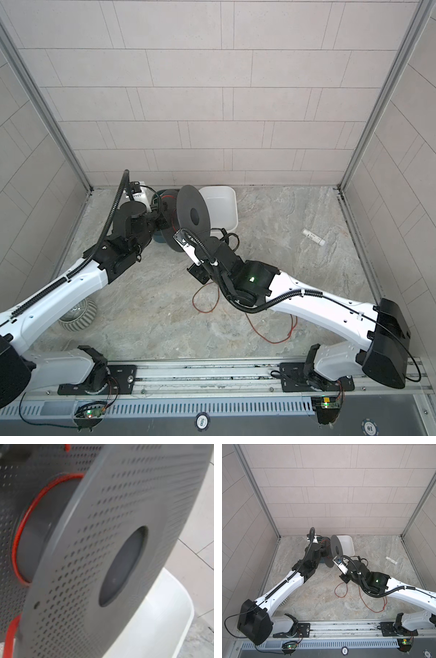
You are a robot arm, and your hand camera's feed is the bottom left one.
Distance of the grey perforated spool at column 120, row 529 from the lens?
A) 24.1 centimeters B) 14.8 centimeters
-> B)
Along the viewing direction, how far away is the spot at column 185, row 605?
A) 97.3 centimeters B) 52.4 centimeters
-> B)
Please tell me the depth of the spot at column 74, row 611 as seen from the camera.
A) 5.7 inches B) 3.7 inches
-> A)
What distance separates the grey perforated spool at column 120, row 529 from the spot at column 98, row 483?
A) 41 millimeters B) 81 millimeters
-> A)
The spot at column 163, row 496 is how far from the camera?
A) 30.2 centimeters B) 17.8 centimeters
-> B)
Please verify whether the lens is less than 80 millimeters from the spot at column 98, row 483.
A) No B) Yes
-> A)
